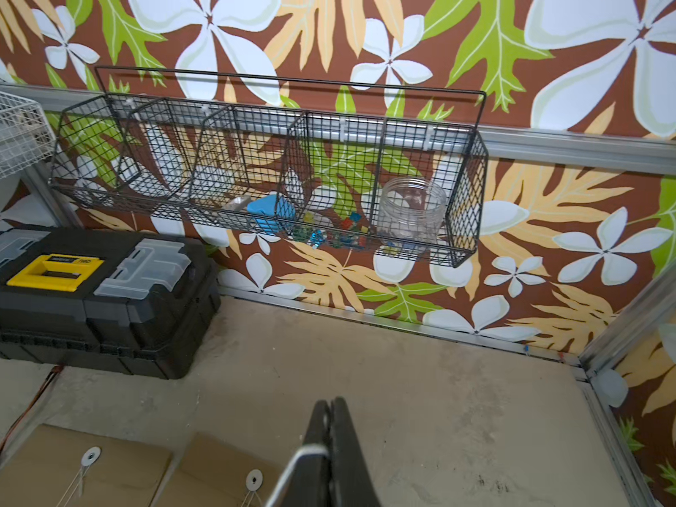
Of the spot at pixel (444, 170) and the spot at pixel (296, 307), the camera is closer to the spot at pixel (444, 170).
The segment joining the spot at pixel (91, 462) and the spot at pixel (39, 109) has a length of 0.534 meters.
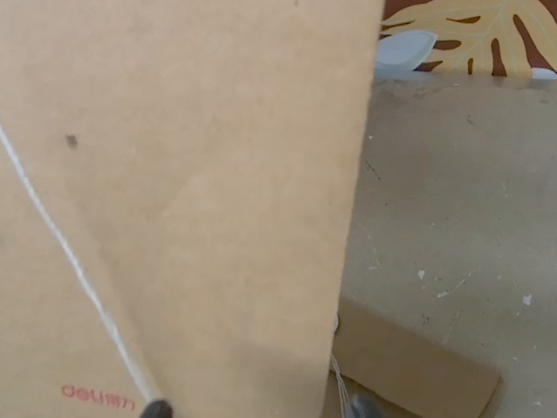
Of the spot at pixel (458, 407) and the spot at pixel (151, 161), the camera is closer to the spot at pixel (151, 161).
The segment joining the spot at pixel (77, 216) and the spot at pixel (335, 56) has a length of 0.072 meters.
